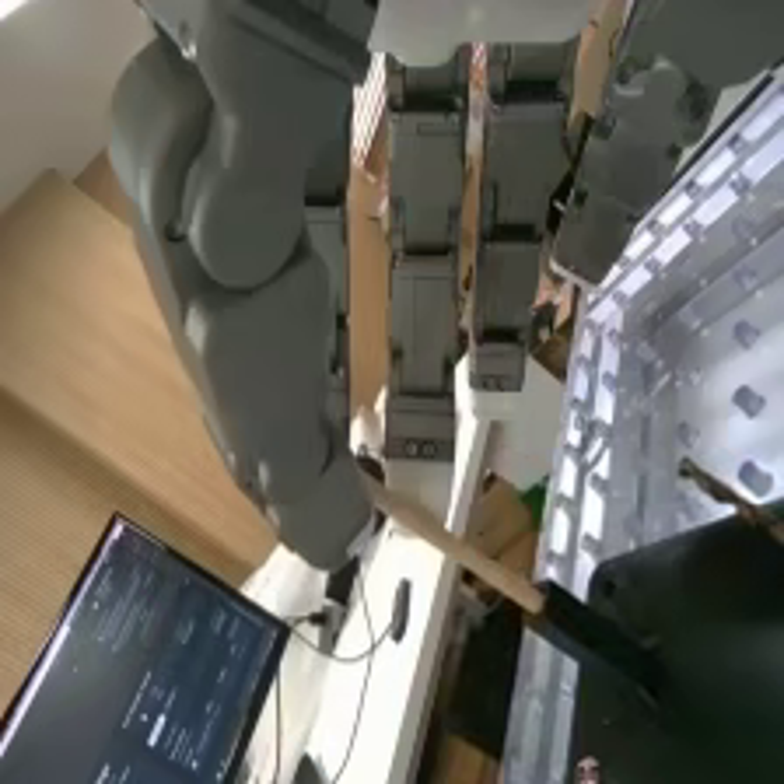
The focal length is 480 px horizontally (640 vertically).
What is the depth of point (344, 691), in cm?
66.3
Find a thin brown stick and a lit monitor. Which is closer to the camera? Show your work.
Thin brown stick: pixel (733, 495), depth: about 8.8 cm
Lit monitor: pixel (141, 656), depth: about 72.8 cm
Comparison: 8.8 < 72.8
Closer: thin brown stick
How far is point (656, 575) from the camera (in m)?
0.17
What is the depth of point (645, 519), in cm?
19.7
